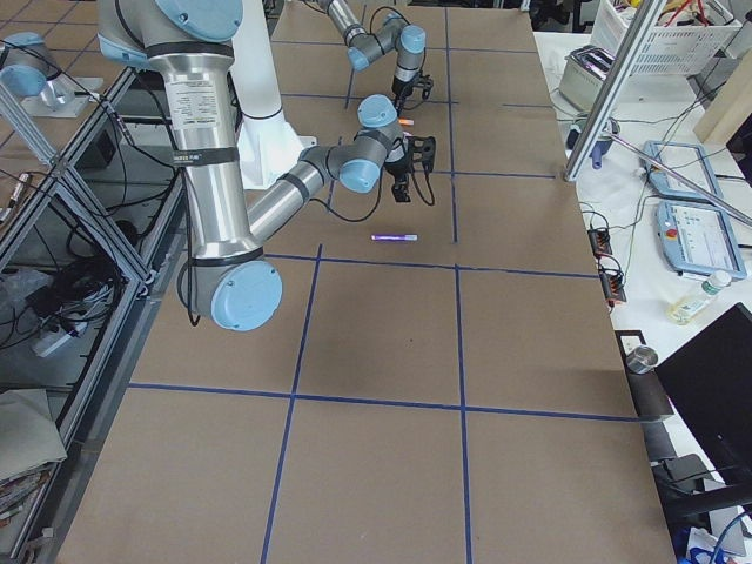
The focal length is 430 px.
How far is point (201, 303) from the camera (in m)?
0.69
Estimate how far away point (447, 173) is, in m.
1.46
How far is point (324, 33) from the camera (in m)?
2.00
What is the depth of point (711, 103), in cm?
168.1
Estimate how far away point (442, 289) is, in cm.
119.7
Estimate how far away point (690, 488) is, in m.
0.99
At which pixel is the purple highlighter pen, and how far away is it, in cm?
(377, 236), 129.2 cm
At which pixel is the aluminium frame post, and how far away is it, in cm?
(650, 18), 101.4 cm
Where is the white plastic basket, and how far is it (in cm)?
(684, 35), 184.0 cm
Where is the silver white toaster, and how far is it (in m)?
(585, 69), 1.741 m
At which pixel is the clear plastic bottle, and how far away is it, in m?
(680, 311), 1.230 m
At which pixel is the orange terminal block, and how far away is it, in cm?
(611, 281), 128.7 cm
